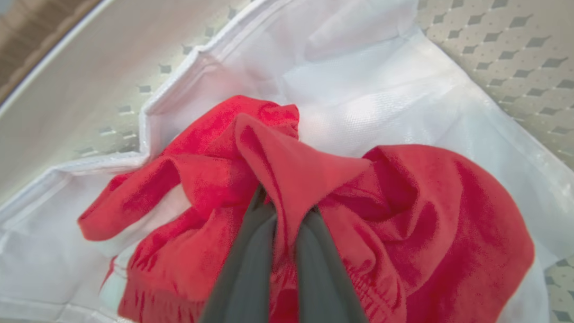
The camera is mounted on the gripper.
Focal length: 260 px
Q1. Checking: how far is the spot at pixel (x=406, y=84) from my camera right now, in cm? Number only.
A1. 16.3

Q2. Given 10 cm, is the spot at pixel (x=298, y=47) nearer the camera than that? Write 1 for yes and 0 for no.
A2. 0

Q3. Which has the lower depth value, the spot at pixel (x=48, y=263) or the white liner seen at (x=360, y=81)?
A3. spot at pixel (x=48, y=263)

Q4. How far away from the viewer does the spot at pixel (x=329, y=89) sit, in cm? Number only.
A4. 16.9

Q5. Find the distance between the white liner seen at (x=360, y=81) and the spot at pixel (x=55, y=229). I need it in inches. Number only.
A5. 7.2

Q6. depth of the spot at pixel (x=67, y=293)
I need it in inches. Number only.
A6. 4.8

